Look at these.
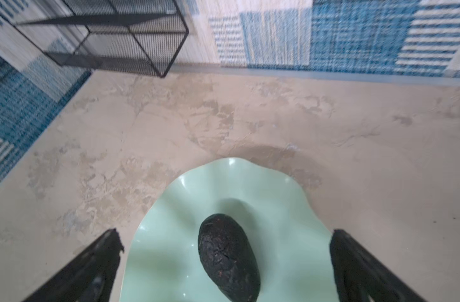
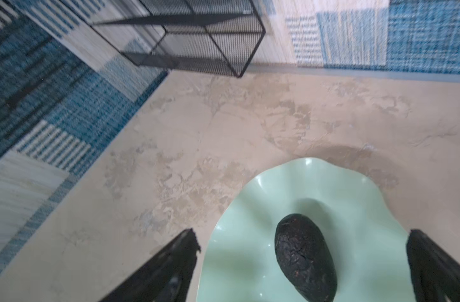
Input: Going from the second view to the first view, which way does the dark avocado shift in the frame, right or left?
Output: Left.
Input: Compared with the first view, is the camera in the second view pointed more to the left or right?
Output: Left.
